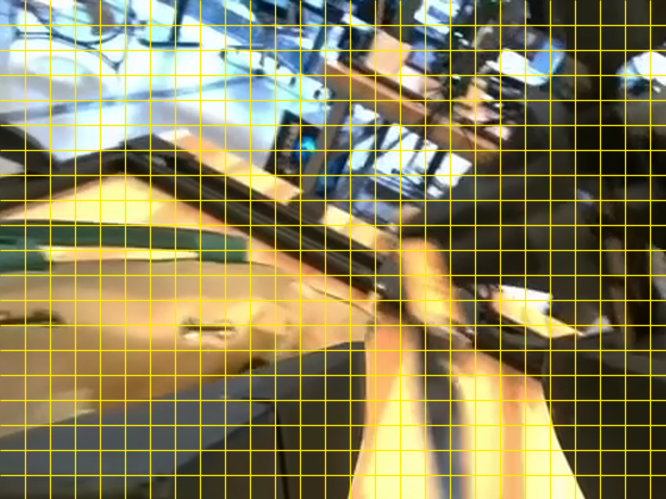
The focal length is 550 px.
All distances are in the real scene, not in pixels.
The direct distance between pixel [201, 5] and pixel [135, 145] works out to 13.1 feet.
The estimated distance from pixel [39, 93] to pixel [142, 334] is 9.8 feet.
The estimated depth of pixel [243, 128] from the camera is 11.5 feet.
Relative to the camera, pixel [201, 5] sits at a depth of 13.8 feet.
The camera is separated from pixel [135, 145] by 2.1 feet.
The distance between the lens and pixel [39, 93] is 9.3 feet.
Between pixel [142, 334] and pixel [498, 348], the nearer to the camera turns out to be pixel [142, 334].
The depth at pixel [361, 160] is 9.5 feet.
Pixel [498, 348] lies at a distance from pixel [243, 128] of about 10.2 feet.
